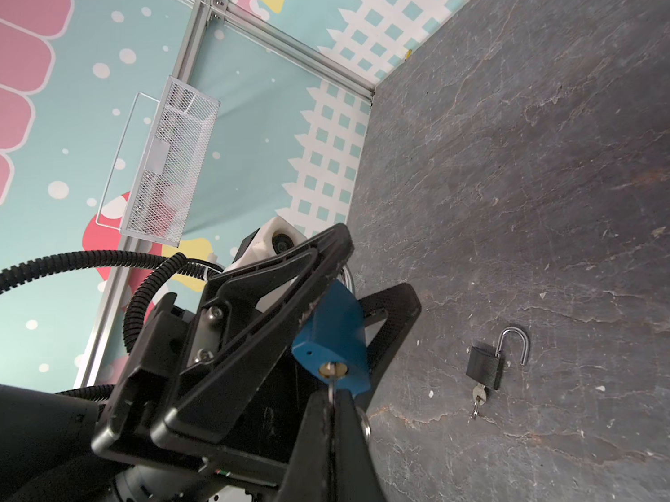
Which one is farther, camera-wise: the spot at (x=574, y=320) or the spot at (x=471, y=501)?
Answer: My answer is the spot at (x=471, y=501).
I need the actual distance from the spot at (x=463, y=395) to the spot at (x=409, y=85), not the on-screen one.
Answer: It's about 52 centimeters.
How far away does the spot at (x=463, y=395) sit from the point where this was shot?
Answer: About 33 centimeters from the camera.
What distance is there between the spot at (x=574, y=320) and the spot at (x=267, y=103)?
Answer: It's about 69 centimeters.
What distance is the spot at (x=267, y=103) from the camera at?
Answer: Looks like 71 centimeters.
